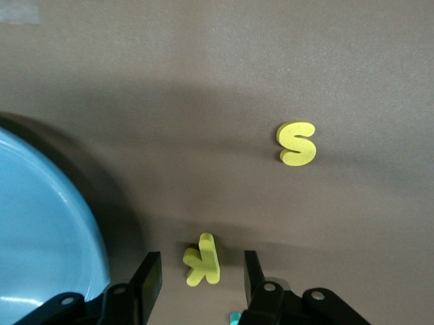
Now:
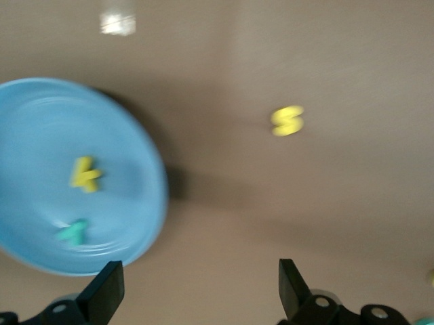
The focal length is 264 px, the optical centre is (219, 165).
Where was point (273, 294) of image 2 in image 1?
out of view
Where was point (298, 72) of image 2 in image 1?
[312, 59]
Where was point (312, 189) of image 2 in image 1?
[348, 245]
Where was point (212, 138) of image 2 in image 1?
[183, 175]
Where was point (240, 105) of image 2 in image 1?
[222, 121]
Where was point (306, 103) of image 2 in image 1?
[330, 110]
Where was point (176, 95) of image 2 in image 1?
[119, 112]
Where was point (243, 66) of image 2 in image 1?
[221, 58]
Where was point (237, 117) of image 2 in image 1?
[218, 140]
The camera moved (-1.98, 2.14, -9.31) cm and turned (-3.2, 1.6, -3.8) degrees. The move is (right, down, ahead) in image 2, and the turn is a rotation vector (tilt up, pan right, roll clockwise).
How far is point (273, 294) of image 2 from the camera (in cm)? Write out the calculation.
In image 1: out of view, so can't triangulate
Depth by eye ≈ 30.1 cm
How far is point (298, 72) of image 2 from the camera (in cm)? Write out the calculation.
In image 1: (312, 59)
Lens distortion: small
Corrected for the turn = (312, 59) rotated by (3.2, -1.6, 3.8) degrees = (313, 49)
Parallax in y = 49 − 72 = -23 px
Pixels from centre = 49 − 165 = -116 px
Depth = (focal length × move down − pixels from centre × move ahead) / parallax = (264 × 2.14 − (-116) × (-9.31)) / (-23) = (564.96 − 1079.96) / (-23) = -515 / (-23) = 22.4 cm
